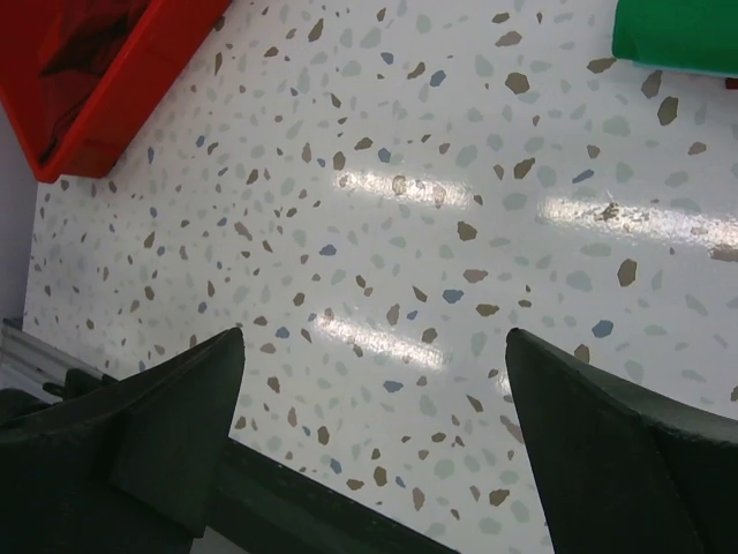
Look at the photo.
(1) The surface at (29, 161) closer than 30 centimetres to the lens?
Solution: no
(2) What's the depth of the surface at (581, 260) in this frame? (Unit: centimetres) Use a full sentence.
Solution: The surface at (581, 260) appears at a camera distance of 35.0 centimetres.
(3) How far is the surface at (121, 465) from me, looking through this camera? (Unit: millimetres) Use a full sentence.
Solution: In camera coordinates, the surface at (121, 465) has a depth of 79 millimetres.
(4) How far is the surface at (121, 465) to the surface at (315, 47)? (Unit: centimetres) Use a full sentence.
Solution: A straight line from the surface at (121, 465) to the surface at (315, 47) would be 46.8 centimetres long.
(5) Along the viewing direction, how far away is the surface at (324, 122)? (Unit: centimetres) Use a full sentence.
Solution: The range from the camera to the surface at (324, 122) is 45.4 centimetres.
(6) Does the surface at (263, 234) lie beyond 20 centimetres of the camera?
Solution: yes
